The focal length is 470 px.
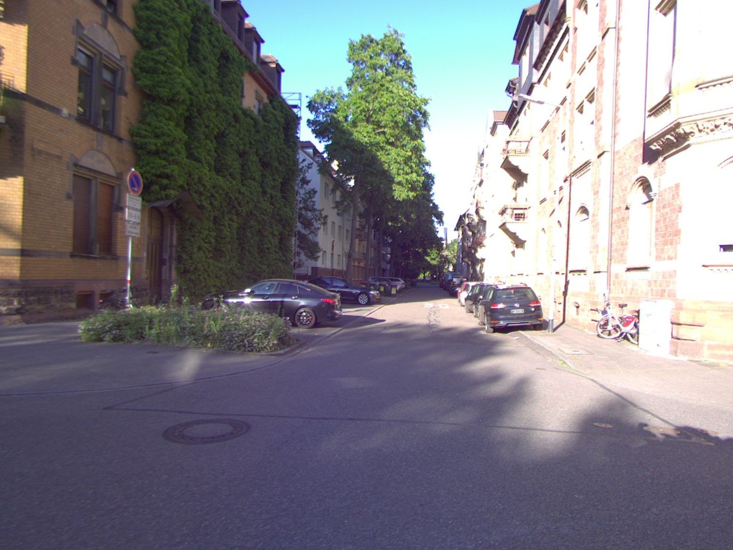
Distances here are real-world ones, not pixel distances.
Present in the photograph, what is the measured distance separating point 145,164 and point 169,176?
2.82ft

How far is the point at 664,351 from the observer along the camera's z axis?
375 inches

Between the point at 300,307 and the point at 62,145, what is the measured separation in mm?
7492

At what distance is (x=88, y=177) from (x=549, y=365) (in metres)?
13.1

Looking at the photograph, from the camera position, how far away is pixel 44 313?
459 inches

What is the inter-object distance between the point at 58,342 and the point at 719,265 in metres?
12.4

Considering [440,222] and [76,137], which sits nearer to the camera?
[76,137]

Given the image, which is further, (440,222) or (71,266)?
(440,222)

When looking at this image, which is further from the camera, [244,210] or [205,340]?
[244,210]

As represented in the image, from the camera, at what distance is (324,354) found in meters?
8.97

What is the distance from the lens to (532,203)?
2446cm

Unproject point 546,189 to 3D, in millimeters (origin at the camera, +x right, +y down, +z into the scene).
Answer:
(8285, -3756, 21522)

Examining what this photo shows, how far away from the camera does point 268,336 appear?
32.7 feet

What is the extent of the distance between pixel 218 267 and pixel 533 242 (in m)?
15.2

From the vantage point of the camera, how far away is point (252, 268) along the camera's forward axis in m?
25.2

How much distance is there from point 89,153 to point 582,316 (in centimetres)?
1525

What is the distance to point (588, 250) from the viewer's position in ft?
47.9

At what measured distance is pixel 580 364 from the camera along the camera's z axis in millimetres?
8772

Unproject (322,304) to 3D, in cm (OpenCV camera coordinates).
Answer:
(-134, 87, 1469)

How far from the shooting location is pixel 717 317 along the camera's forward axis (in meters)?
9.01

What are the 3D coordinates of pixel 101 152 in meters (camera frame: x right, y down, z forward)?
(-7.72, -3.43, 14.17)

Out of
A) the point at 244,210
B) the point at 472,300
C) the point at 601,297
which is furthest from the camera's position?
the point at 244,210

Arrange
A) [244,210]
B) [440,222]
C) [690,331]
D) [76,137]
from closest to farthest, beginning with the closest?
1. [690,331]
2. [76,137]
3. [244,210]
4. [440,222]
